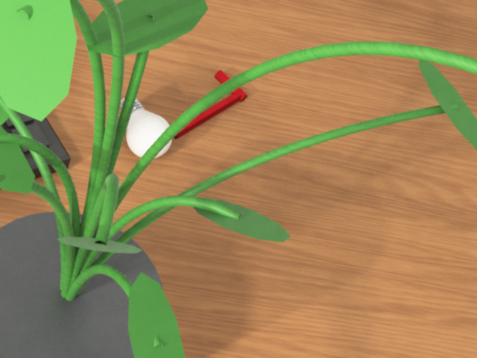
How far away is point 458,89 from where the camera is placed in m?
0.822

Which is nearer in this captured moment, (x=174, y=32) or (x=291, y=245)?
(x=174, y=32)

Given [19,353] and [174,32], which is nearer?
[174,32]

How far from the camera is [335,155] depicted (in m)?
0.752

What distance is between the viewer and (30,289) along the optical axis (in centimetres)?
53.7

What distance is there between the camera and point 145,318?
450 millimetres

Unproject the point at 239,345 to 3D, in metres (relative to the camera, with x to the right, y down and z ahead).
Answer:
(0.001, 0.089, 0.647)

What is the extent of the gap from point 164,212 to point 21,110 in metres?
0.217

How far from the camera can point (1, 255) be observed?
1.783ft

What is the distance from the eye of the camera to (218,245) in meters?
0.684

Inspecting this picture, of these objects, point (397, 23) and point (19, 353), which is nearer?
point (19, 353)

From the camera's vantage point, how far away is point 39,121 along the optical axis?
2.238ft

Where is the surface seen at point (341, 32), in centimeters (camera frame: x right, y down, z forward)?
(7.0, -10.0, 82.3)

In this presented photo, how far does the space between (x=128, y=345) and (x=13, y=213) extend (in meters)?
0.153

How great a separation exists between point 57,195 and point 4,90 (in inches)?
8.43

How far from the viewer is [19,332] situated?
52.3 centimetres

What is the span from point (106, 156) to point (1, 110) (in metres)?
0.083
